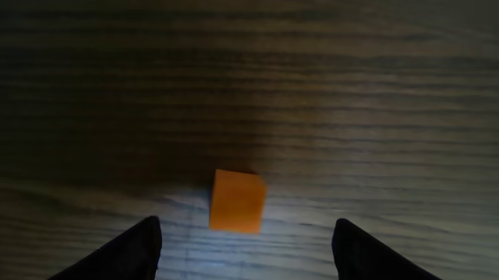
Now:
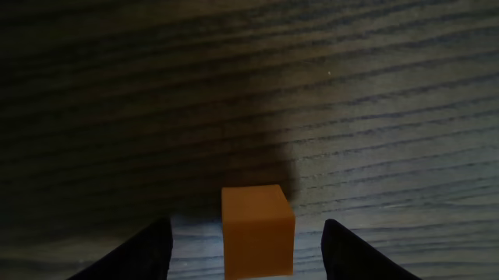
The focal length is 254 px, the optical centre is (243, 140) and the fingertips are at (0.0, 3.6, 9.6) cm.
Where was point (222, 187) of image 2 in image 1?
[215, 169]
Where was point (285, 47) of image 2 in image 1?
[277, 80]
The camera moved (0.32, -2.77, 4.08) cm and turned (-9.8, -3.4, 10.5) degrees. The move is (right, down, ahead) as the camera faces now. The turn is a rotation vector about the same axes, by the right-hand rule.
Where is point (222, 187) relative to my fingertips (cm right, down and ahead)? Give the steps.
Same point in image 1: (215, 169)
Lens distortion: small
Corrected for the turn = (215, 169) rotated by (9.8, 3.4, -10.5) degrees = (232, 129)
Shift in y = 129 - 187 = -58 px
Pixels from centre = 129 - 140 = -11 px
Depth = (focal length * move down - pixels from centre * move ahead) / shift = (254 * (-2.77) - (-11) * 4.08) / (-58) = (-703.58 - (-44.88)) / (-58) = -658.7 / (-58) = 11.4 cm
Right of the camera = (x - centre x) * depth / focal length = (222 - 243) * 11.4 / 254 = -0.9 cm
Down from the camera = (y - centre y) * depth / focal length = (187 - 140) * 11.4 / 254 = 2.1 cm
From the fingertips = (right, down, depth) - fingertips = (-0.9, 2.1, 11.4) - (0.0, 3.6, 9.6) = (-0.9, -1.5, 1.8) cm
Between the fingers? no
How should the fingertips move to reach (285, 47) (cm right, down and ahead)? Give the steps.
Same point in image 1: (277, 80)
Lens distortion: small
Corrected for the turn = (277, 80) rotated by (9.8, 3.4, -10.5) degrees = (278, 24)
Shift in y = 24 - 47 = -23 px
Pixels from centre = 24 - 140 = -116 px
Depth = (focal length * move down - pixels from centre * move ahead) / shift = (254 * (-2.77) - (-116) * 4.08) / (-23) = (-703.58 - (-473.28)) / (-23) = -230.3 / (-23) = 10.0 cm
Right of the camera = (x - centre x) * depth / focal length = (285 - 243) * 10.0 / 254 = 1.7 cm
Down from the camera = (y - centre y) * depth / focal length = (47 - 140) * 10.0 / 254 = -3.7 cm
From the fingertips = (right, down, depth) - fingertips = (1.7, -3.7, 10.0) - (0.0, 3.6, 9.6) = (1.7, -7.3, 0.4) cm
Between the fingers? no
